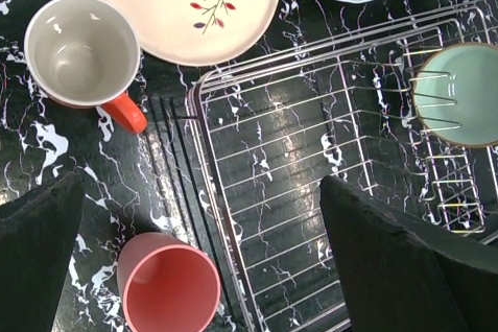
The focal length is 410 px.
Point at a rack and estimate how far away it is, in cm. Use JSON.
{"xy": [293, 117], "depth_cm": 47.7}
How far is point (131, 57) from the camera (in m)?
0.320
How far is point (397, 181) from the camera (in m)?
0.530
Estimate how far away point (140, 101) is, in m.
0.414
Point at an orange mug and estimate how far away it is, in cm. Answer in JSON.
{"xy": [79, 44], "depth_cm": 38.1}
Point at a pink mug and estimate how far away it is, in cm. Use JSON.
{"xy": [168, 281], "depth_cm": 38.9}
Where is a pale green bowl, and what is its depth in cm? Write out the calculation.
Position in the image: (474, 96)
Edge pixels: (473, 43), (473, 146)
Apparent size = 146 - 43 = 103 px
Real size ≈ 11.8 cm
Distance = focal length · real size / apparent size = 410 · 11.8 / 103 = 47.0 cm
